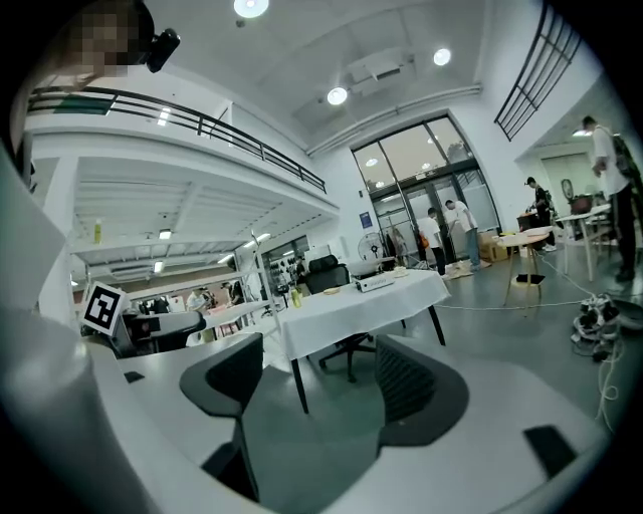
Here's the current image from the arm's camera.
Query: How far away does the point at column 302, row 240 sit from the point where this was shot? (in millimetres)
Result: 5501 millimetres.
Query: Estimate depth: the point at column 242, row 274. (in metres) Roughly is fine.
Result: 1.76 metres.
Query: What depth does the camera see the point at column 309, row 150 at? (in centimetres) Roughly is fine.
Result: 441 centimetres.
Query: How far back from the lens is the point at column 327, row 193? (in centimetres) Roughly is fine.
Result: 480 centimetres.
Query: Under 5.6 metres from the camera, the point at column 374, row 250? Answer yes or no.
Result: Yes.
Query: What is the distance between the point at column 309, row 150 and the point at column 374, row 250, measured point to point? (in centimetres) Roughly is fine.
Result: 390 centimetres.
